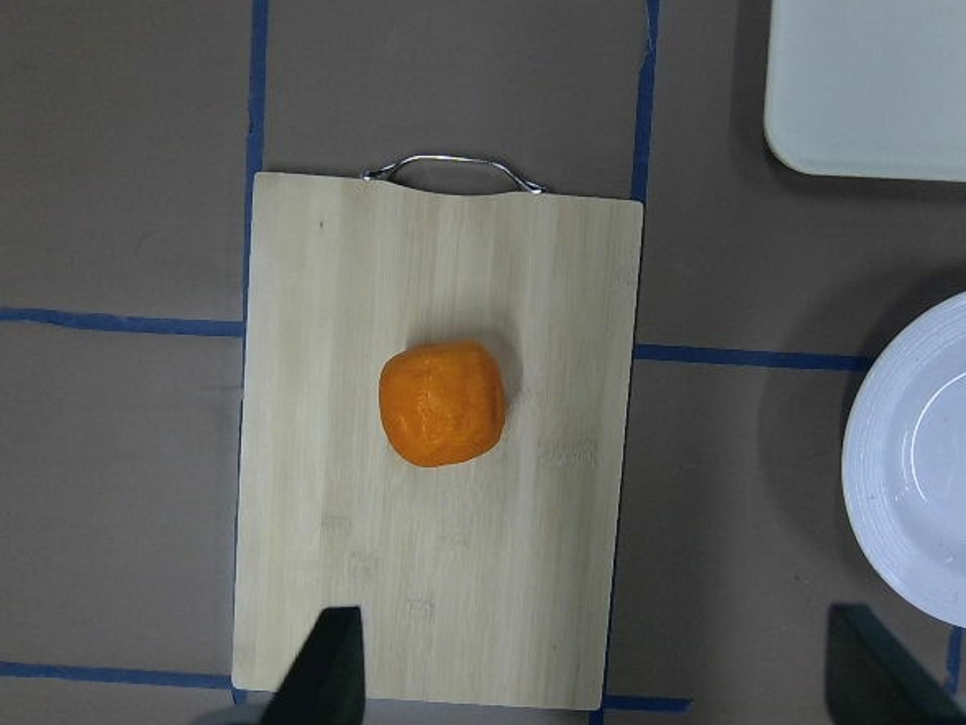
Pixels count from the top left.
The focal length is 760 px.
<question>In order to align with the orange at (443, 402), should the arm translate left or right?</question>
<answer>left</answer>
<question>The distance from the gripper fingertips to the plate at (945, 455) is what in centimetres?</question>
<answer>42.2</answer>
<question>How much does the wrist need to advance for the fingertips to be even with the orange at (443, 402) in centimetres?</question>
<answer>25.5</answer>
<question>What is the vertical displacement of the orange at (443, 402) from the gripper axis in the gripper's own frame in centimetres? Count up as positive.</question>
<answer>+0.3</answer>
